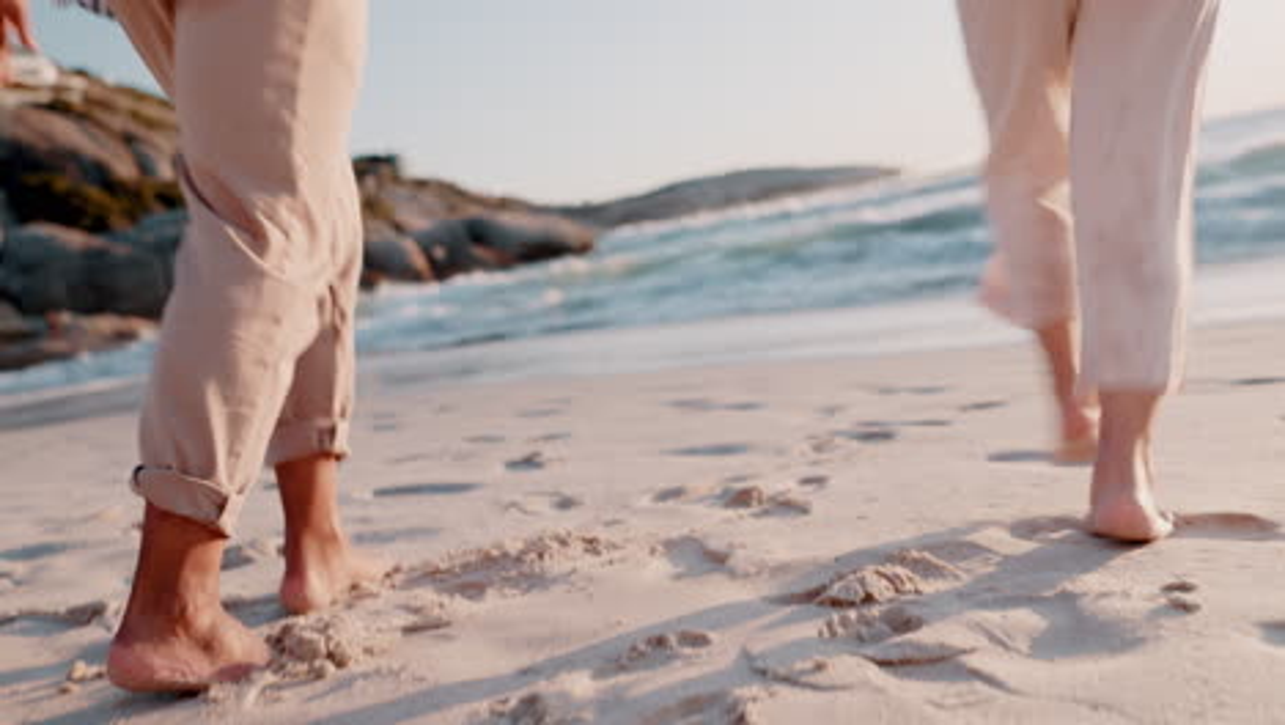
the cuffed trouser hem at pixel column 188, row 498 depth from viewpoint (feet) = 7
